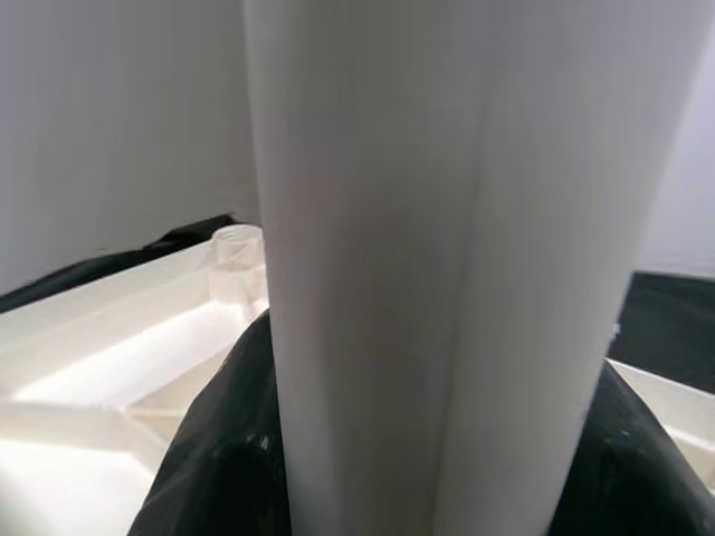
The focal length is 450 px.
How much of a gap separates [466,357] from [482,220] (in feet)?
0.06

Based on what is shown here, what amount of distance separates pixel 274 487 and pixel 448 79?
0.05m

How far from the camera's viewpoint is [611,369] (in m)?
0.07

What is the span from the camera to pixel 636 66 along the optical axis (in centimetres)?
4.8

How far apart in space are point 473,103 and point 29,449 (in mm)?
328

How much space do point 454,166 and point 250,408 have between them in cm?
4.0

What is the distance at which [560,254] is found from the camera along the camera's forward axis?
54mm

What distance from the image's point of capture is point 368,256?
0.05 m

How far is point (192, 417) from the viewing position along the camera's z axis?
62mm

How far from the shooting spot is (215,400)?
6.2 cm

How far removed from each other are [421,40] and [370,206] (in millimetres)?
18

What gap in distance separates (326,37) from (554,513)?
0.222 feet

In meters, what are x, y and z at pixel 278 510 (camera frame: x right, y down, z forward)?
(-0.010, 0.033, 0.059)

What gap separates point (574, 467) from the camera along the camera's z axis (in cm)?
6.1

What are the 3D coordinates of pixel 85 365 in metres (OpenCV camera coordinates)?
(-0.199, 0.076, 0.331)

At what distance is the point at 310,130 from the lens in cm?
5.3

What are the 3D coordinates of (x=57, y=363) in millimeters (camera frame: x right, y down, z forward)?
(-221, 75, 332)

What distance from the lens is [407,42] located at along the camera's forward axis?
0.05 m
